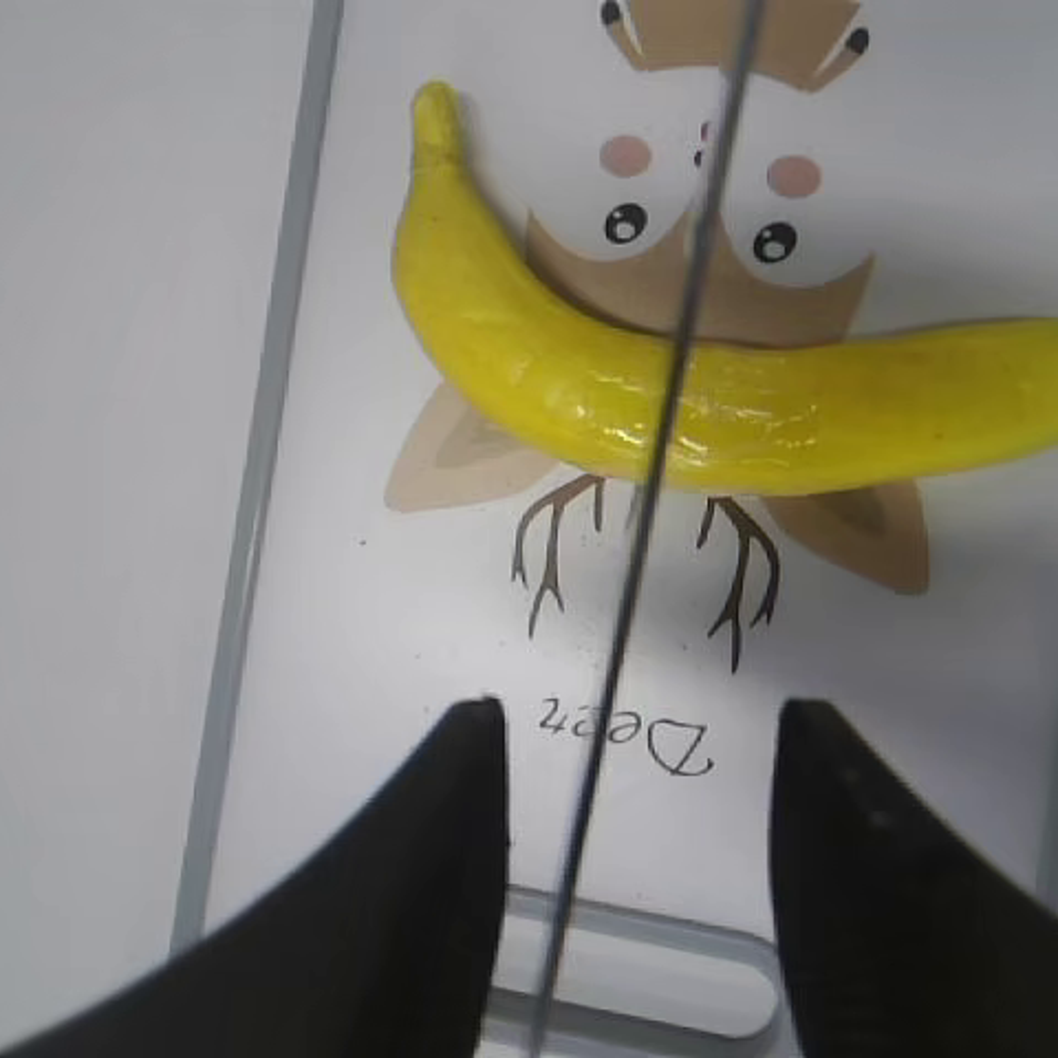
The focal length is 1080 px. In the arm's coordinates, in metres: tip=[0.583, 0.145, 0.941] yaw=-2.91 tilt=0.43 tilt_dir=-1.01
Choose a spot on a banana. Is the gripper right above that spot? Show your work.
Banana: pixel (856, 413)
Where the gripper would land: (721, 651)
Error right in the picture ≈ 0.031 m
Error up in the picture ≈ 0.056 m
Picture right, in the arm's axes = (cos(yaw), sin(yaw)) = (cos(-2.91), sin(-2.91)) = (-0.973, -0.230)
Picture up, in the arm's axes = (-sin(yaw), cos(yaw)) = (0.230, -0.973)
Move = error right · picture right + error up · picture up = 0.031 · (-0.973, -0.230) + 0.056 · (0.230, -0.973) = (-0.017, -0.062) m
New position = tip + move = (0.583, 0.145) + (-0.017, -0.062) = (0.566, 0.083) m
Distance to move = √((-0.017)² + (-0.062)²) = 0.064 m
Lined up (within 0.02 m)? 0.064 ≥ 0.02, so no
